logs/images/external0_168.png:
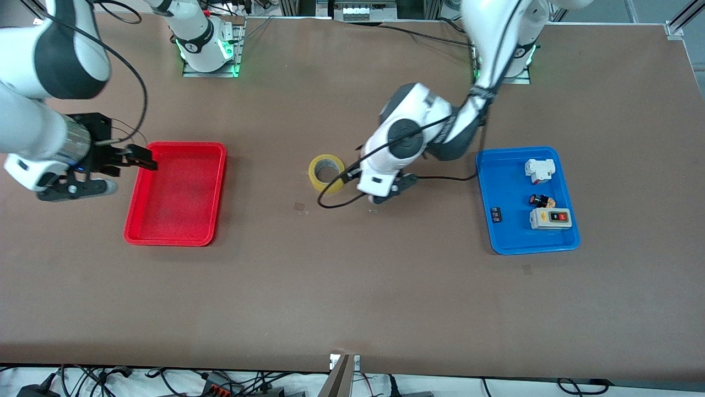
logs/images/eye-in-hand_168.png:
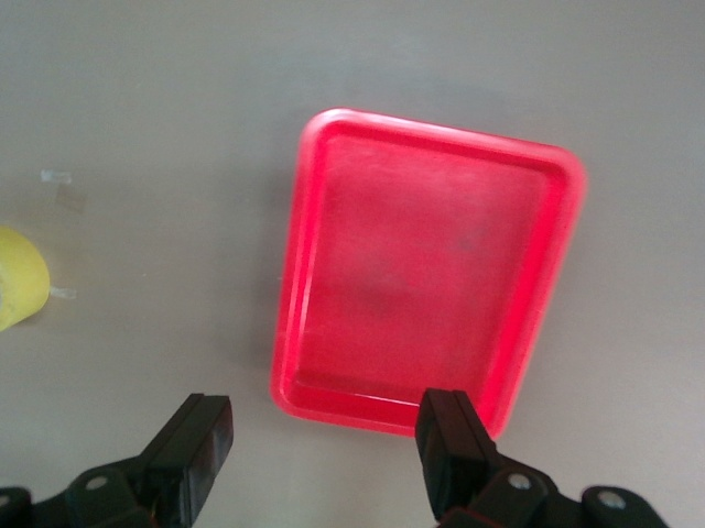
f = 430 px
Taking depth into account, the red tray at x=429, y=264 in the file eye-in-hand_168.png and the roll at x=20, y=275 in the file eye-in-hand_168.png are 427mm apart.
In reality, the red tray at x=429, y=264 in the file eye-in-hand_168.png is 264mm wide.
